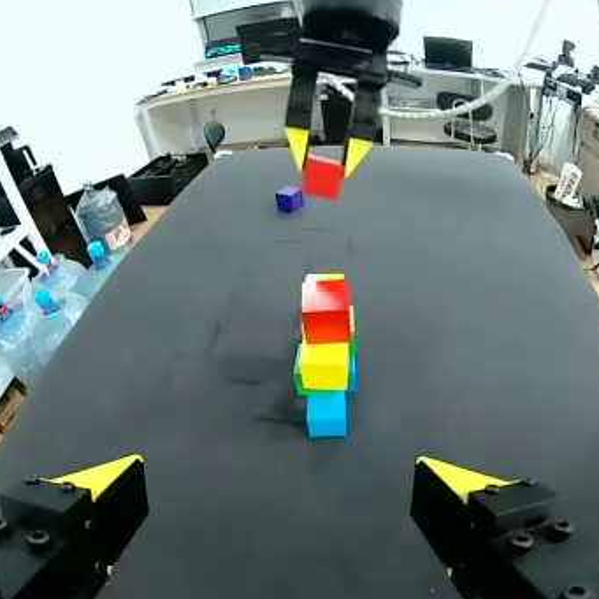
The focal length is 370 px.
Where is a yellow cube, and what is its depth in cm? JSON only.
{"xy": [324, 362], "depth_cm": 24.0}
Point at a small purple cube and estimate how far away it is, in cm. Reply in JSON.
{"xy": [288, 197], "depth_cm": 54.1}
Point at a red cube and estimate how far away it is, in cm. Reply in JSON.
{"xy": [324, 174], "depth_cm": 27.8}
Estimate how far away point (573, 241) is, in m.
1.440
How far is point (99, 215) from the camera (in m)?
1.861
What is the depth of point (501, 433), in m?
0.262
